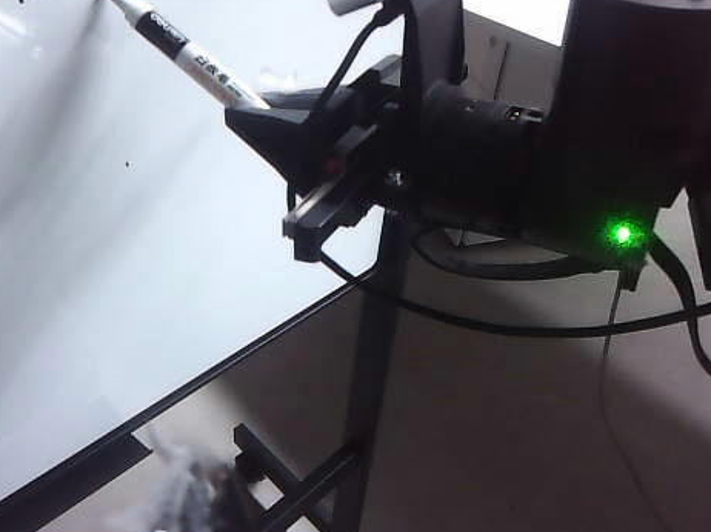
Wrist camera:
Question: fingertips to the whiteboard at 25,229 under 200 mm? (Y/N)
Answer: N

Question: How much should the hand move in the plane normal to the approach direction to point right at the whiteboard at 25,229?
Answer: left by 141 mm; down by 132 mm

